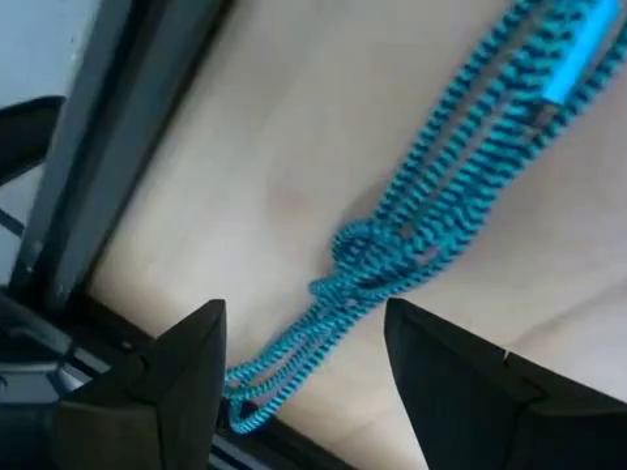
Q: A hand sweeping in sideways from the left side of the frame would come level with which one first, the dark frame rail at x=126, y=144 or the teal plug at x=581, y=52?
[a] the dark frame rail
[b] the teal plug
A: [a] the dark frame rail
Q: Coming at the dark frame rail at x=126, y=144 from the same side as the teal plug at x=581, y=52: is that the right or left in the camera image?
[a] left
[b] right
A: [b] right
